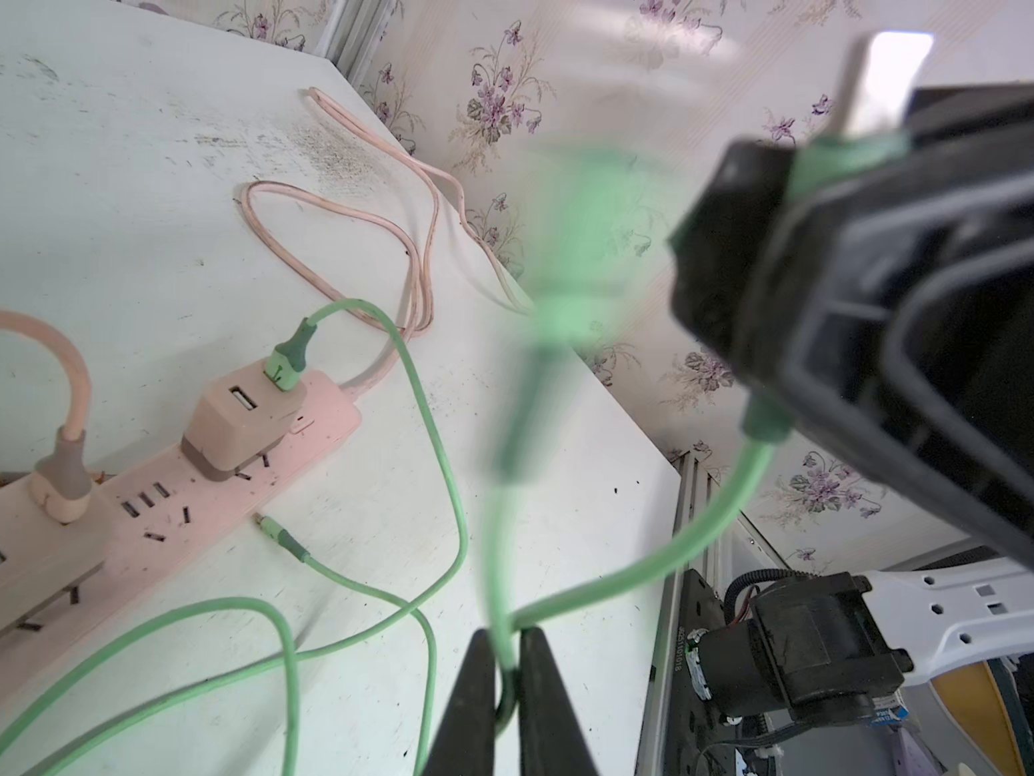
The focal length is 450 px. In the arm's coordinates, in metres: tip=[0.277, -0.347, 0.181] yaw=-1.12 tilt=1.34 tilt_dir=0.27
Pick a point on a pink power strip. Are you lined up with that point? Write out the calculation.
Pink power strip: pixel (154, 526)
Where the gripper would land if lowered straight down: (265, 773)
Gap right in the picture ≈ -0.080 m
Gap up in the picture ≈ 0.067 m
Picture right, in the arm's axes = (cos(yaw), sin(yaw)) = (cos(-1.12), sin(-1.12)) = (0.436, -0.900)
Picture up, in the arm's axes = (-sin(yaw), cos(yaw)) = (0.900, 0.436)
Move = gap right × picture right + gap up × picture up = -0.080 × (0.436, -0.900) + 0.067 × (0.900, 0.436) = (0.025, 0.101) m
New position = tip + move = (0.277, -0.347) + (0.025, 0.101) = (0.302, -0.246) m
Length of the move = √(0.025² + 0.101²) = 0.104 m
Lined up (within 0.02 m)? 0.104 ≥ 0.02, so no
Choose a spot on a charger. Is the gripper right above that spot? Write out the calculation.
Charger: pixel (237, 423)
Where the gripper would land if lowered straight down: (265, 773)
Gap right in the picture ≈ -0.070 m
Gap up in the picture ≈ 0.094 m
Picture right, in the arm's axes = (cos(yaw), sin(yaw)) = (cos(-1.12), sin(-1.12)) = (0.436, -0.900)
Picture up, in the arm's axes = (-sin(yaw), cos(yaw)) = (0.900, 0.436)
Move = gap right × picture right + gap up × picture up = -0.070 × (0.436, -0.900) + 0.094 × (0.900, 0.436) = (0.054, 0.104) m
New position = tip + move = (0.277, -0.347) + (0.054, 0.104) = (0.331, -0.243) m
Length of the move = √(0.054² + 0.104²) = 0.117 m
Lined up (within 0.02 m)? 0.117 ≥ 0.02, so no
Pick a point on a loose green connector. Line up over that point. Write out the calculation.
Loose green connector: pixel (279, 536)
Where the gripper would land if lowered straight down: (265, 773)
Gap right in the picture ≈ -0.029 m, ignoring height (the point only appears right of the landing spot because of the viewpoint)
Gap up in the picture ≈ 0.091 m
Picture right, in the arm's axes = (cos(yaw), sin(yaw)) = (cos(-1.12), sin(-1.12)) = (0.436, -0.900)
Picture up, in the arm's axes = (-sin(yaw), cos(yaw)) = (0.900, 0.436)
Move = gap right × picture right + gap up × picture up = -0.029 × (0.436, -0.900) + 0.091 × (0.900, 0.436) = (0.069, 0.066) m
New position = tip + move = (0.277, -0.347) + (0.069, 0.066) = (0.346, -0.281) m
Length of the move = √(0.069² + 0.066²) = 0.095 m
Lined up before moving (within 0.02 m)? 0.095 ≥ 0.02, so no
